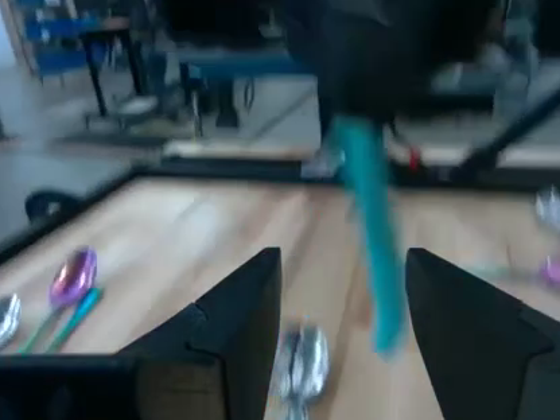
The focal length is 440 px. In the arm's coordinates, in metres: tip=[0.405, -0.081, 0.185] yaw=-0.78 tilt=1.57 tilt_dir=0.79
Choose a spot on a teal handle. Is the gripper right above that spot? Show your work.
Teal handle: at (88, 304)
Where the gripper would land: (345, 265)
Offset right in the picture ~ -0.222 m
Offset up in the picture ~ 0.253 m, ignoring height (the point only appears below the landing spot because of the viewpoint)
Picture right, in the arm's axes = (cos(yaw), sin(yaw)) = (cos(-0.78), sin(-0.78)) = (0.711, -0.703)
Picture up, in the arm's axes = (-sin(yaw), cos(yaw)) = (0.703, 0.711)
Move = offset right * picture right + offset up * picture up = -0.222 * (0.711, -0.703) + 0.253 * (0.703, 0.711) = (0.020, 0.336) m
Target = tip + move = (0.405, -0.081) + (0.020, 0.336) = (0.425, 0.255) m
Distance to move = sqrt(0.020**2 + 0.336**2) = 0.337 m
Lined up (within 0.02 m)? 0.337 >= 0.02, so no
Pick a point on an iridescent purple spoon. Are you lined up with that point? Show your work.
Iridescent purple spoon: at (73, 282)
Where the gripper would land: (345, 265)
Offset right in the picture ~ -0.242 m
Offset up in the picture ~ 0.269 m, ignoring height (the point only appears below the landing spot because of the viewpoint)
Picture right, in the arm's axes = (cos(yaw), sin(yaw)) = (cos(-0.78), sin(-0.78)) = (0.711, -0.703)
Picture up, in the arm's axes = (-sin(yaw), cos(yaw)) = (0.703, 0.711)
Move = offset right * picture right + offset up * picture up = -0.242 * (0.711, -0.703) + 0.269 * (0.703, 0.711) = (0.017, 0.361) m
Target = tip + move = (0.405, -0.081) + (0.017, 0.361) = (0.422, 0.280) m
Distance to move = sqrt(0.017**2 + 0.361**2) = 0.361 m
Lined up (within 0.02 m)? 0.361 >= 0.02, so no
